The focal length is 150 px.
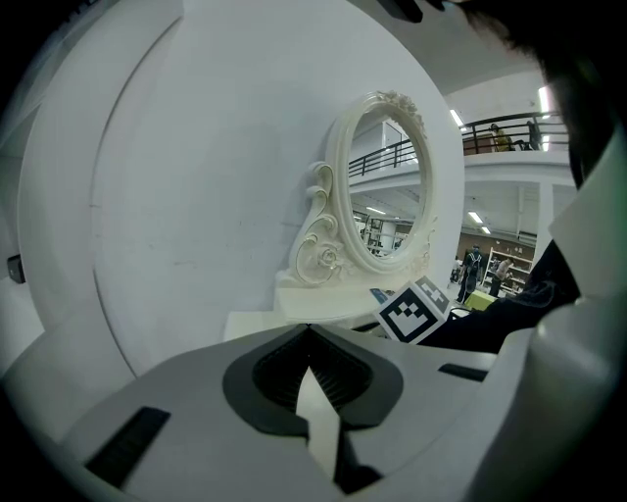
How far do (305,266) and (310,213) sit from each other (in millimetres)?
135

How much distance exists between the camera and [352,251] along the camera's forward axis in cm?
41.4

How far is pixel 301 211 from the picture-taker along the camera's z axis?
0.40 meters

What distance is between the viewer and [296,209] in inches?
15.39

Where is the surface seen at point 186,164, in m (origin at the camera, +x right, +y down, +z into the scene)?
(-0.311, -0.216, 0.269)

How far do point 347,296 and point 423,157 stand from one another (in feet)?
2.20

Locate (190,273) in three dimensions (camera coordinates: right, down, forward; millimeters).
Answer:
(-324, 59, 327)

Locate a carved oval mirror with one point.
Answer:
(387, 185)

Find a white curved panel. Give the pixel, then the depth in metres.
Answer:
(225, 177), 0.314 metres

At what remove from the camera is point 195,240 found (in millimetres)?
319

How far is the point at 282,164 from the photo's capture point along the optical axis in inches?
13.88

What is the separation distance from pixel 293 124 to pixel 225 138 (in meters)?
0.18

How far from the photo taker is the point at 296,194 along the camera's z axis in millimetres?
382

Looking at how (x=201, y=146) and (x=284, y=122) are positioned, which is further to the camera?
(x=284, y=122)

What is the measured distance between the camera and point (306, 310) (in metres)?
0.30

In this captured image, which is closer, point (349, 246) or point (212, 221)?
point (212, 221)

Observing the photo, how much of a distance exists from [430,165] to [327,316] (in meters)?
0.72

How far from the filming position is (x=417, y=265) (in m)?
0.58

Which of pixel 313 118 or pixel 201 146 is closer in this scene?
pixel 201 146
